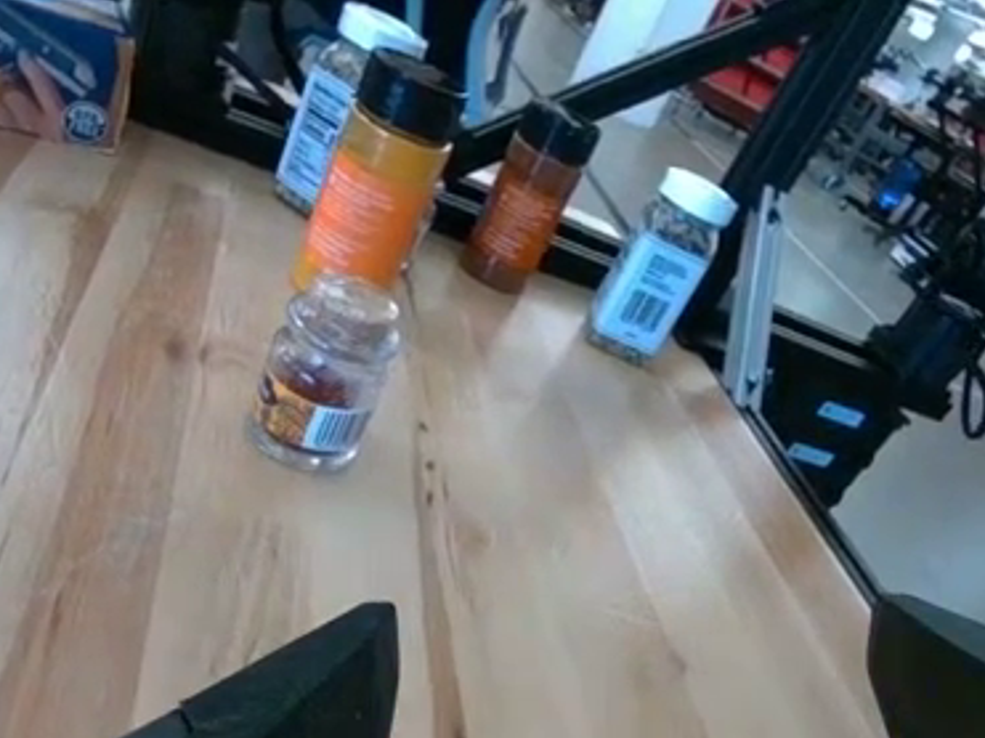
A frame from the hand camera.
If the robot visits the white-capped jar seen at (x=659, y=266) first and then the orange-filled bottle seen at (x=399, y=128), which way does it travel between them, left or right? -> Left
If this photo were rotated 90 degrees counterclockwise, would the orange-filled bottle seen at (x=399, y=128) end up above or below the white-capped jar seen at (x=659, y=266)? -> Below
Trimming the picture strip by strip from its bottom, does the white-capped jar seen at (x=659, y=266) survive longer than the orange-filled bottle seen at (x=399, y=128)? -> No
